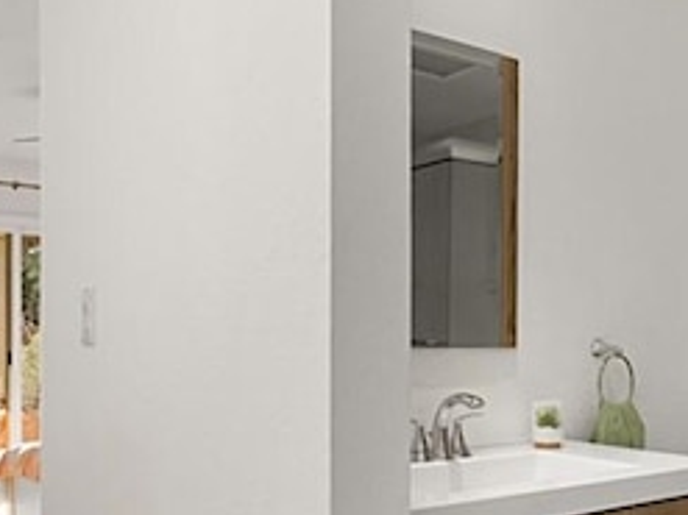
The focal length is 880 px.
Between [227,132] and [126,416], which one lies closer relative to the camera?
[227,132]

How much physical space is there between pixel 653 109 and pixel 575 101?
0.33 meters

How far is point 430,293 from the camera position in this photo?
2186 mm

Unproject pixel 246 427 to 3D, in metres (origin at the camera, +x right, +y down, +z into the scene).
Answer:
(-0.14, 0.26, 1.36)

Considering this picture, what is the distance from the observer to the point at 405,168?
128 cm

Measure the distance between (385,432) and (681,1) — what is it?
209 cm

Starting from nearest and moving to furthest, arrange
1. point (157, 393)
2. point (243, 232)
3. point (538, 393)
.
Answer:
point (243, 232) < point (157, 393) < point (538, 393)

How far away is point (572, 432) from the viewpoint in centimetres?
236

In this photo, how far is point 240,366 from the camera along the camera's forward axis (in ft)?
4.57

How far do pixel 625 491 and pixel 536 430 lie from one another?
62 cm

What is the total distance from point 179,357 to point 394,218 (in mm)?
562

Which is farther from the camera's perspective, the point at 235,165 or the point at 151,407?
the point at 151,407

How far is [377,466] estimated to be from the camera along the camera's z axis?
3.96ft

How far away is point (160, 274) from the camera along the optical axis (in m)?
1.72

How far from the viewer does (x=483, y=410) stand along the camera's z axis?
7.25ft

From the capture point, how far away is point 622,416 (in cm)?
231

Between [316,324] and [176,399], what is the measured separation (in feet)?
1.71

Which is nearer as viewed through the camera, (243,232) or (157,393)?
(243,232)

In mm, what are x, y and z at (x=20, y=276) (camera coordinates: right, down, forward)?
(-2274, 181, 6845)

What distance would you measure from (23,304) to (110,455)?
5219 millimetres

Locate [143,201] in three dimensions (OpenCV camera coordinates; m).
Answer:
(-0.37, -0.10, 1.81)

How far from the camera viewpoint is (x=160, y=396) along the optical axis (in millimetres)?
1693

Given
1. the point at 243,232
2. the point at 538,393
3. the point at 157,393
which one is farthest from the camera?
the point at 538,393
